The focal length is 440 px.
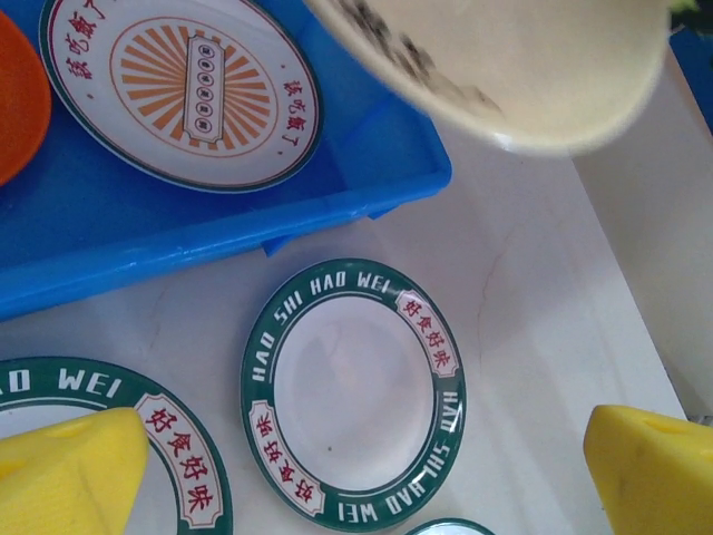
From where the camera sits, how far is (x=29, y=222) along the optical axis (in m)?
0.230

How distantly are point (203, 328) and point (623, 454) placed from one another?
235 mm

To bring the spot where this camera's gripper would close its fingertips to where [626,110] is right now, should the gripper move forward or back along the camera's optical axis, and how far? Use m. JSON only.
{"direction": "forward", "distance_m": 0.037}

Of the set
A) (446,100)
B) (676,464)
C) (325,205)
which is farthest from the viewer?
(325,205)

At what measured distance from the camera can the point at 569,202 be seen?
54.7 cm

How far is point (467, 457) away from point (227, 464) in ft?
0.631

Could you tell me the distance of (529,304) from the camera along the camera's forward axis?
445mm

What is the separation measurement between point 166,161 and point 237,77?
0.309 ft

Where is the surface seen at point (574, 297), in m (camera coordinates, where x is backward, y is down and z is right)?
(-0.493, 0.034, 0.246)

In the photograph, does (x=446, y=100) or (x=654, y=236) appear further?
(x=654, y=236)

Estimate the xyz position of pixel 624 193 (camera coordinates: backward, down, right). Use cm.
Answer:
(-61.7, -10.4, 38.0)

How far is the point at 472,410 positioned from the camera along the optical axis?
0.364 meters

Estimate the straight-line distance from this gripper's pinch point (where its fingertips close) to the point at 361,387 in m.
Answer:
0.222

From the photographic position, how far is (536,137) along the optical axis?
4.67 inches

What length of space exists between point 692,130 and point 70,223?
26.42 inches

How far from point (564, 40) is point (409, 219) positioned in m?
0.239

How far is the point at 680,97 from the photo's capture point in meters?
0.547

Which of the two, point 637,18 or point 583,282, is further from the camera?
point 583,282

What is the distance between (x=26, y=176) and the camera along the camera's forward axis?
23.5 centimetres

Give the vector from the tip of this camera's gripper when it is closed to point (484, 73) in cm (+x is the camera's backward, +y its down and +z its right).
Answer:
(-4.2, -9.5, 3.8)

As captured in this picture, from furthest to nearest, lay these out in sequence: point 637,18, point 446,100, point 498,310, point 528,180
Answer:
1. point 528,180
2. point 498,310
3. point 637,18
4. point 446,100

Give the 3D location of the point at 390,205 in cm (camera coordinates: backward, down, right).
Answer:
(-25.6, -3.6, 1.9)

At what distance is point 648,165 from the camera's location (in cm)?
58.7

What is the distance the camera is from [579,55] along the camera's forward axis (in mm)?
149

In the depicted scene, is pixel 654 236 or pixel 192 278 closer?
pixel 192 278

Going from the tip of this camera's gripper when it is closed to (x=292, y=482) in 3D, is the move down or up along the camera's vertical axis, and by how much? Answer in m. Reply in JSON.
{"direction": "down", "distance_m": 0.092}

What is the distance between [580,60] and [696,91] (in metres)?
0.535
